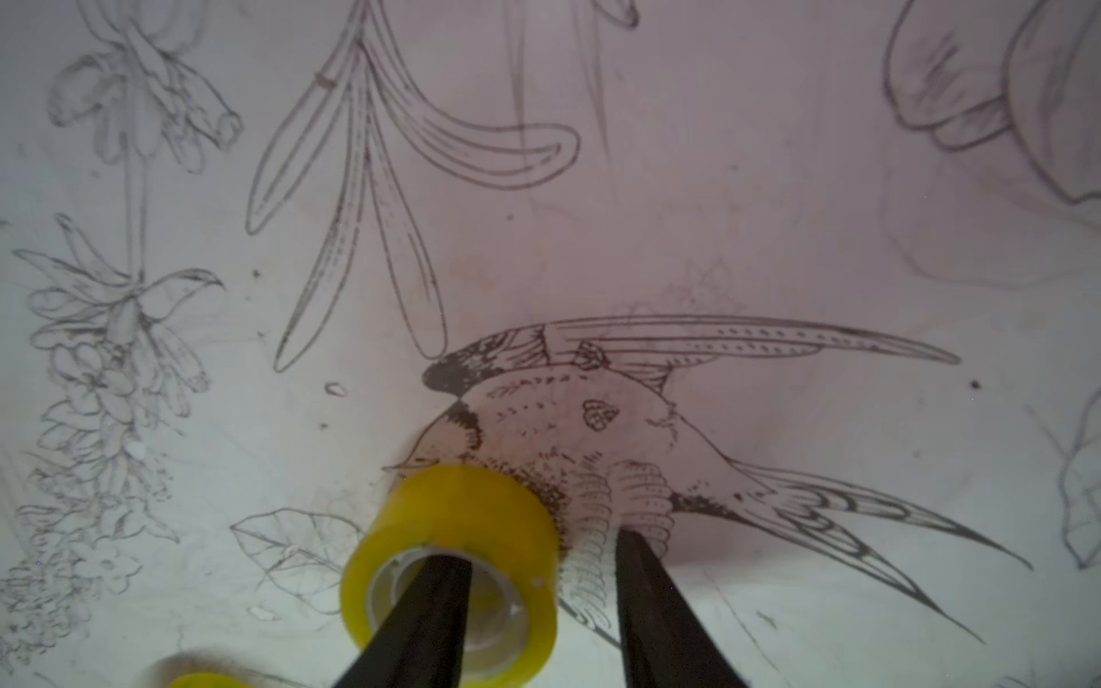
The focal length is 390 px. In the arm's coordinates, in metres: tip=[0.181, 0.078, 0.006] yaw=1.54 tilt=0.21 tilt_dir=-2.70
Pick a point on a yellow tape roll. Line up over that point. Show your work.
Yellow tape roll: at (464, 512)
Going straight down, the gripper lands at: (544, 559)
Gap right in the picture ≈ -0.016 m
Gap up in the picture ≈ 0.020 m
Picture right, in the arm's axes = (cos(yaw), sin(yaw)) = (cos(1.54), sin(1.54)) = (0.031, 1.000)
Picture up, in the arm's axes = (-sin(yaw), cos(yaw)) = (-1.000, 0.031)
Move = gap right * picture right + gap up * picture up = -0.016 * (0.031, 1.000) + 0.020 * (-1.000, 0.031) = (-0.020, -0.015) m
Target = tip + move = (0.181, 0.078) + (-0.020, -0.015) = (0.161, 0.063) m
Length of the move = sqrt((-0.020)^2 + (-0.015)^2) = 0.025 m
Lined up before moving (within 0.02 m)? 0.025 >= 0.02, so no
